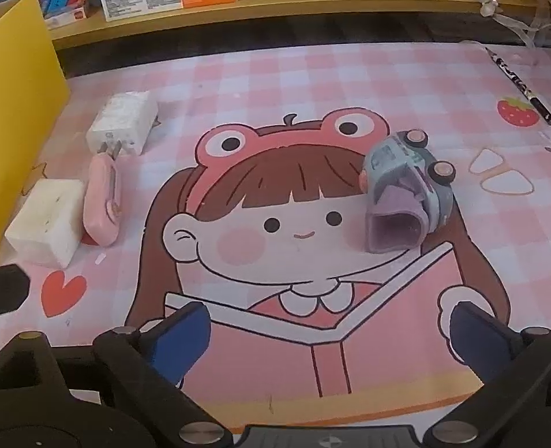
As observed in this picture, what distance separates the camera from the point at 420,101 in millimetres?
325

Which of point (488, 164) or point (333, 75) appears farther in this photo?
point (333, 75)

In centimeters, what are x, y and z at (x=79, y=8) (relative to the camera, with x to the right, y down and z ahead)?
(-23.0, -23.9, 41.1)

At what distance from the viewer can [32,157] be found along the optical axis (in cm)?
32.1

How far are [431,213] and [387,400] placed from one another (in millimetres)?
98

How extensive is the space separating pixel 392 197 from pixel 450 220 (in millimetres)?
56

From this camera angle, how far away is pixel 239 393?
195 mm

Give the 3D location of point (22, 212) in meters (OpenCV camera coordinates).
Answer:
(-0.167, -0.006, 0.248)

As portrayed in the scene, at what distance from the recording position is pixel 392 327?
20.8 centimetres

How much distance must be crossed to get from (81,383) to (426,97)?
326mm

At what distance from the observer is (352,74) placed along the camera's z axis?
35.7 cm

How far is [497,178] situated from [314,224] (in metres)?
0.131

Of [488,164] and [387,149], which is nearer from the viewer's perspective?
[387,149]

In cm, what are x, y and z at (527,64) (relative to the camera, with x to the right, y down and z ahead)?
(24.8, -16.0, 35.6)

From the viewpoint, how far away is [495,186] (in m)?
0.259

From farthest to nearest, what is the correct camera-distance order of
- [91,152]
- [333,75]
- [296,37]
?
[296,37] > [333,75] > [91,152]

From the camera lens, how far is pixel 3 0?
0.412 meters

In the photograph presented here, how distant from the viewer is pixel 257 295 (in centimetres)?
22.9

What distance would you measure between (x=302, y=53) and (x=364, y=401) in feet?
1.038

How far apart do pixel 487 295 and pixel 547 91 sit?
23.8 centimetres

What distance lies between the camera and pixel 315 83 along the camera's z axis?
351 millimetres

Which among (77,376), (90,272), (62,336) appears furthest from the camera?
(90,272)

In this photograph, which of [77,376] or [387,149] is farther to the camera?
[387,149]
